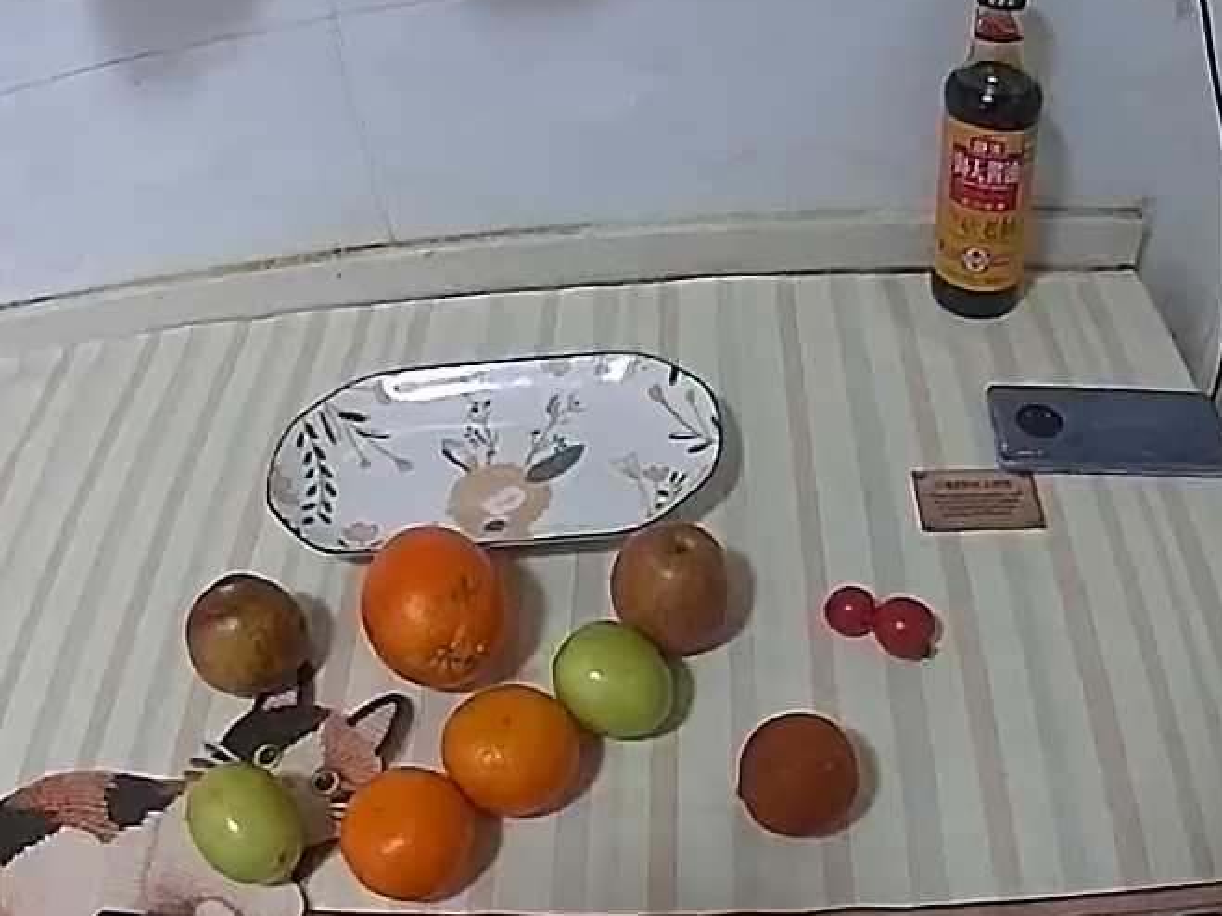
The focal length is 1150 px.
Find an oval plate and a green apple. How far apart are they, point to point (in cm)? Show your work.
Oval plate: at (529, 451), depth ≈ 69.7 cm
Green apple: at (611, 677), depth ≈ 54.7 cm
Difference in the image plane ≈ 13.9 cm
Depth difference = 69.7 - 54.7 = 15.0 cm
Distance = √(difference in the image plane² + depth difference²) = √(13.9² + 15.0²) = 20.5 cm
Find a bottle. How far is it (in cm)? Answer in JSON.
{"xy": [992, 101], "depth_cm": 63.6}
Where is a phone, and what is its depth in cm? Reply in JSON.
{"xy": [1167, 434], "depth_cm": 67.2}
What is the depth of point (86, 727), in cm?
60.1
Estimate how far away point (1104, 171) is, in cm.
73.9
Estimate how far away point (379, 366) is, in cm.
77.6
